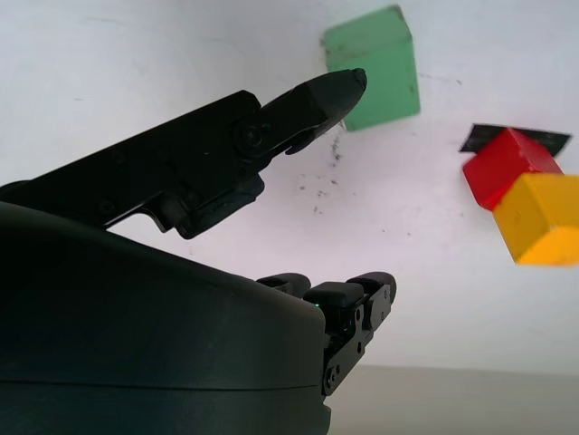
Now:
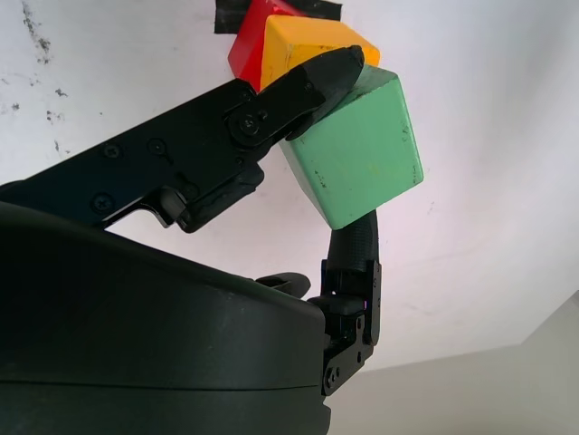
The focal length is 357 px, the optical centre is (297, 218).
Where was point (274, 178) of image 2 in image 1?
[460, 237]
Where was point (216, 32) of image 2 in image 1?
[460, 150]
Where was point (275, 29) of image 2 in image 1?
[533, 200]
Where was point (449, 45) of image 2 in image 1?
out of view
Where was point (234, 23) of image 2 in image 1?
[477, 146]
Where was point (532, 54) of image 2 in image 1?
out of view
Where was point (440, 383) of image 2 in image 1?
[545, 401]
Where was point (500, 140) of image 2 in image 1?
out of view
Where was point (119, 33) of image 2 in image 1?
[390, 149]
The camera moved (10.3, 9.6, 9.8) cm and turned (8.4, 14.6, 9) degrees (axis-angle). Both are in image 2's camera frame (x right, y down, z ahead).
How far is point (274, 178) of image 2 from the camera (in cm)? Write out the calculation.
Same point in image 1: (460, 237)
Lens distortion: small
Without the rotation = (460, 237) rotated by (-8.4, -14.6, -9) degrees = (366, 269)
Shift in x = 366 - 274 = 92 px
Pixels from centre = 366 - 297 = 69 px
Depth = (focal length · move right - pixels from centre · move ahead) / shift = (357 · 10.3 - 69 · 9.8) / 92 = (3677.1 - 676.2) / 92 = 3000.9 / 92 = 32.6 cm
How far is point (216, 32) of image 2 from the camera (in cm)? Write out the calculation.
Same point in image 1: (460, 150)
Lens distortion: small
Without the rotation = (460, 150) rotated by (-8.4, -14.6, -9) degrees = (350, 191)
Shift in y = 191 - 32 = 159 px
Pixels from centre = 191 - 218 = -27 px
Depth = (focal length · move down - pixels from centre · move ahead) / shift = (357 · 9.6 - (-27) · 9.8) / 159 = (3427.2 - (-264.6)) / 159 = 3691.8 / 159 = 23.2 cm
